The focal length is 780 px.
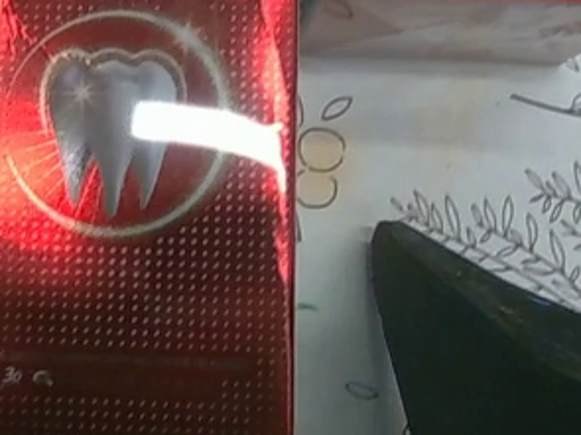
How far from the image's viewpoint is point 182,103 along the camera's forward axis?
11.4 cm

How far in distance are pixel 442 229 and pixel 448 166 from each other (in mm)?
13

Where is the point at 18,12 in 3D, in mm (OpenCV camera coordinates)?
(-41, -31, 112)

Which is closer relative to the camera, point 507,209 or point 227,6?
point 227,6

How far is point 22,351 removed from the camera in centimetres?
11.0

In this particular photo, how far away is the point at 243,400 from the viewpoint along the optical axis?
0.11 meters

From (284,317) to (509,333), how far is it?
3.2 centimetres

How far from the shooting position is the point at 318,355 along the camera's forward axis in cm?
15.7

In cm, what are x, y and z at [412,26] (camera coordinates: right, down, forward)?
(2.1, -3.4, 13.8)

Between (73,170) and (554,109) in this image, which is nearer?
(73,170)

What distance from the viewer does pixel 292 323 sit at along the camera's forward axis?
0.381 ft

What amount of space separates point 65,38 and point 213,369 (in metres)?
0.05

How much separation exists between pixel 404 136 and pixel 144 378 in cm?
7.6

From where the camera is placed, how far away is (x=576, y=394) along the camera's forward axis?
3.21 inches

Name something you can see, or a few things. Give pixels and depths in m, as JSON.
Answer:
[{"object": "dark red toothpaste carton", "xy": [119, 62], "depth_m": 0.113}]

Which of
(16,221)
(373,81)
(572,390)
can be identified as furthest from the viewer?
(373,81)

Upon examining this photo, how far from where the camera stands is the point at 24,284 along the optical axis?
11.0cm

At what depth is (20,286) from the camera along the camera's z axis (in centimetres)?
11.0
